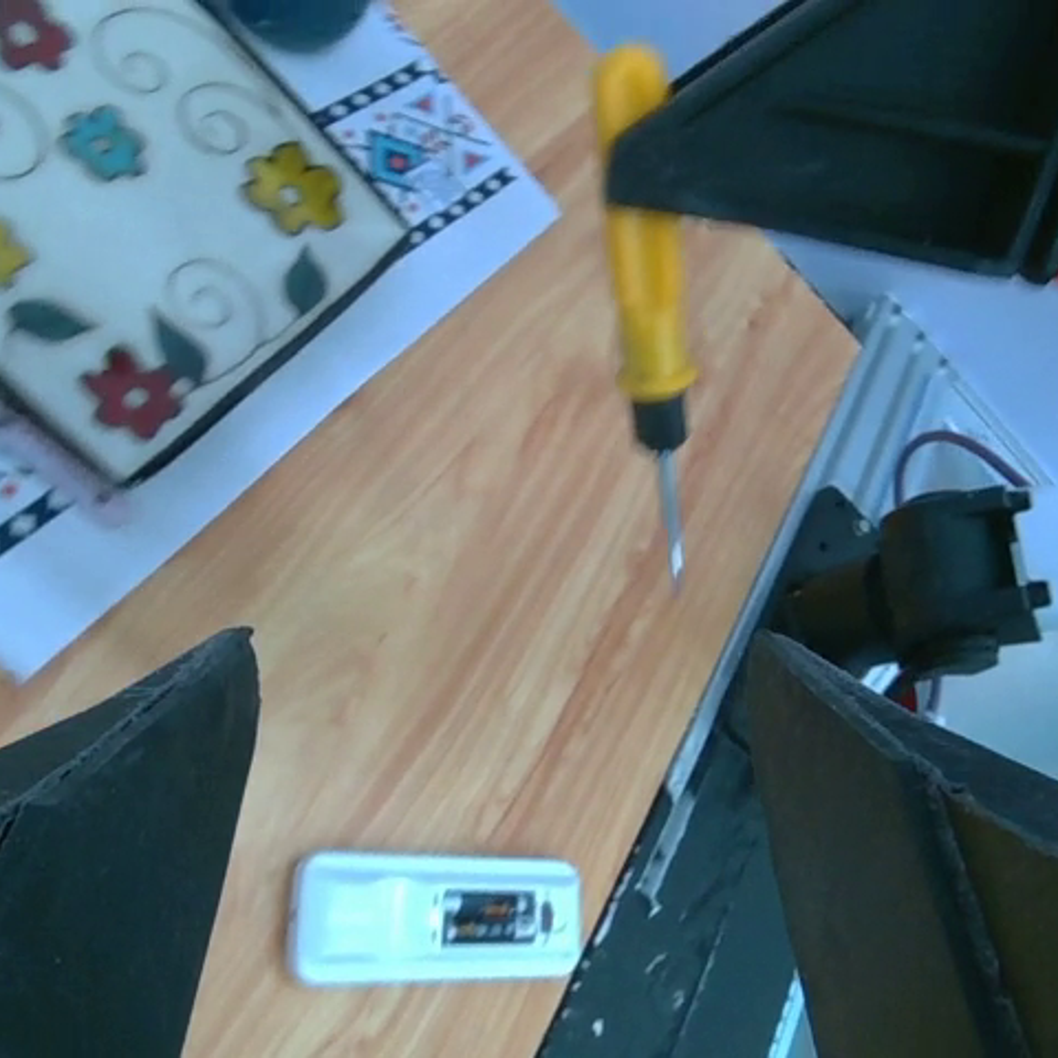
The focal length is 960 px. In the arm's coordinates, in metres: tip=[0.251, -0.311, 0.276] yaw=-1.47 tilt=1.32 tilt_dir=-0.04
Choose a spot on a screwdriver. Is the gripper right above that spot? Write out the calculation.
Screwdriver: pixel (631, 76)
Where the gripper would land: (161, 812)
Error right in the image ≈ 0.016 m
Error up in the image ≈ 0.113 m
Image right, in the arm's axes = (cos(yaw), sin(yaw)) = (cos(-1.47), sin(-1.47)) = (0.101, -0.995)
Image up, in the arm's axes = (-sin(yaw), cos(yaw)) = (0.995, 0.101)
Move = error right × image right + error up × image up = 0.016 × (0.101, -0.995) + 0.113 × (0.995, 0.101) = (0.114, -0.005) m
Goal = tip + move = (0.251, -0.311) + (0.114, -0.005) = (0.365, -0.316) m
Length of the move = √(0.114² + (-0.005)²) = 0.114 m
Lined up (within 0.02 m)? 0.114 ≥ 0.02, so no
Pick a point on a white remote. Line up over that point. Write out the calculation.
White remote: pixel (404, 920)
Where the gripper would land: (161, 812)
Error right in the image ≈ 0.096 m
Error up in the image ≈ -0.037 m
Image right, in the arm's axes = (cos(yaw), sin(yaw)) = (cos(-1.47), sin(-1.47)) = (0.101, -0.995)
Image up, in the arm's axes = (-sin(yaw), cos(yaw)) = (0.995, 0.101)
Move = error right × image right + error up × image up = 0.096 × (0.101, -0.995) + (-0.037) × (0.995, 0.101) = (-0.027, -0.099) m
Goal = tip + move = (0.251, -0.311) + (-0.027, -0.099) = (0.224, -0.410) m
Length of the move = √((-0.027)² + (-0.099)²) = 0.103 m
Lined up already (within 0.02 m)? 0.103 ≥ 0.02, so no
